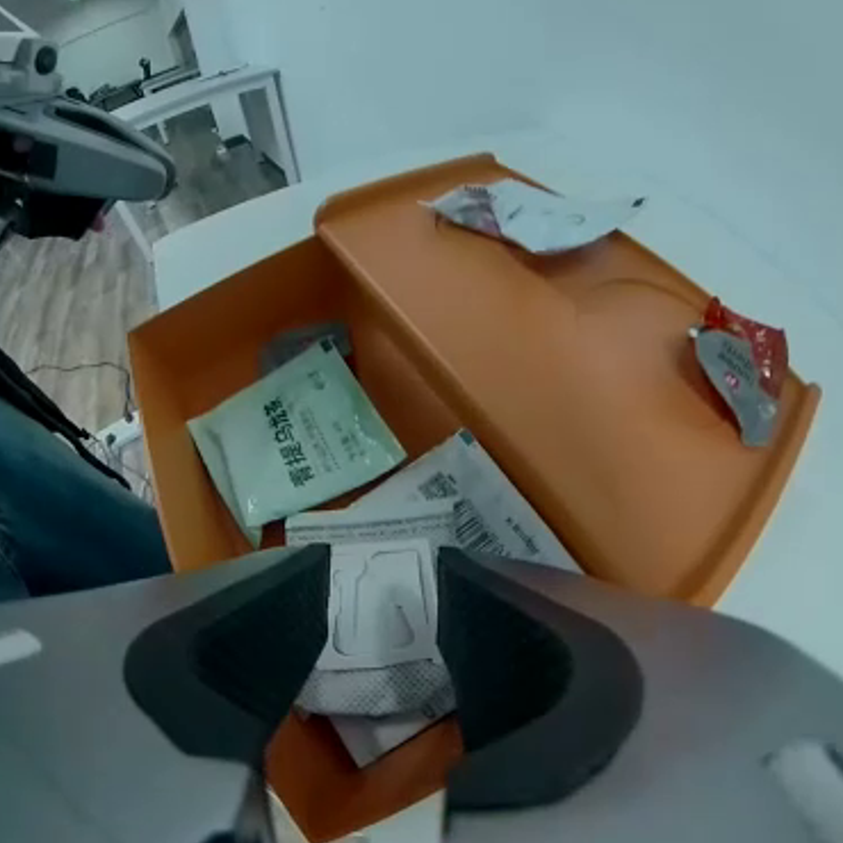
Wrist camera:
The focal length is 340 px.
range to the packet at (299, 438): 17.4 centimeters
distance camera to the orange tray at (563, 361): 12.6 centimeters
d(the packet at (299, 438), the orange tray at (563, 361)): 13.1 centimeters
